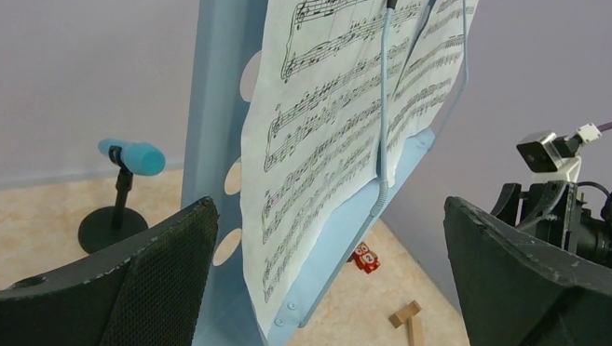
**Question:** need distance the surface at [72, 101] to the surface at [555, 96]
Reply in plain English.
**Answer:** They're about 908 millimeters apart.

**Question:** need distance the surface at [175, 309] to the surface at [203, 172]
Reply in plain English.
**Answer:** They're about 48 millimeters apart.

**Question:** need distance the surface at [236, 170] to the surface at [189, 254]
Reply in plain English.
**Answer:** They're about 42 millimeters apart.

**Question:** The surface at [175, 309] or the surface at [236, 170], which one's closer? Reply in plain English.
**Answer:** It looks like the surface at [175, 309] is nearer.

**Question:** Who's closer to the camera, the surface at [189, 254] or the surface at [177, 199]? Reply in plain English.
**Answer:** Looks like the surface at [189, 254].

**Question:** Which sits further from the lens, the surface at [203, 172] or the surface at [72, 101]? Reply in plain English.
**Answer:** The surface at [72, 101] is the farther one.

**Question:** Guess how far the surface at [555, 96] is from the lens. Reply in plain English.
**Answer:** 770 millimeters from the camera.

